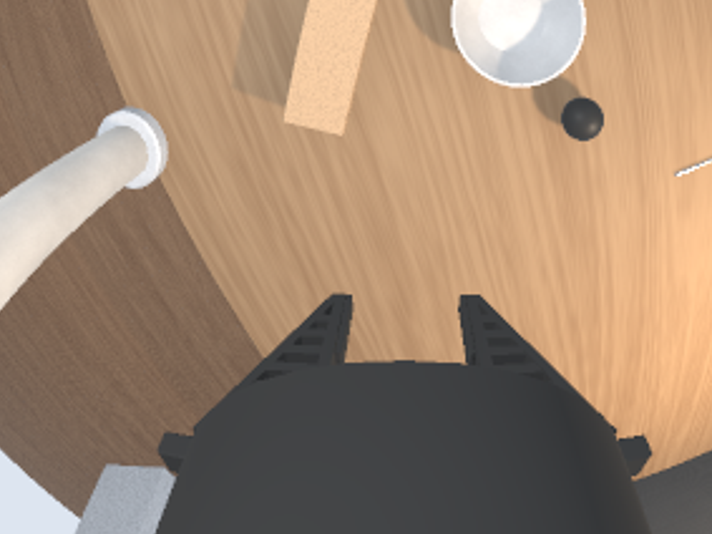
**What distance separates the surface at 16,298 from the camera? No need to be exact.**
180 cm

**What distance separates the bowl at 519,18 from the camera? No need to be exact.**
34 cm

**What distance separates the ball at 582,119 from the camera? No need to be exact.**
35 cm

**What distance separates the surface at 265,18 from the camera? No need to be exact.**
36 cm

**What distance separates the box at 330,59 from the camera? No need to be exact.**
34 cm

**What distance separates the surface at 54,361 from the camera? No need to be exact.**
201 cm

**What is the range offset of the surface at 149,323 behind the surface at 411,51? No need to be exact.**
136 cm

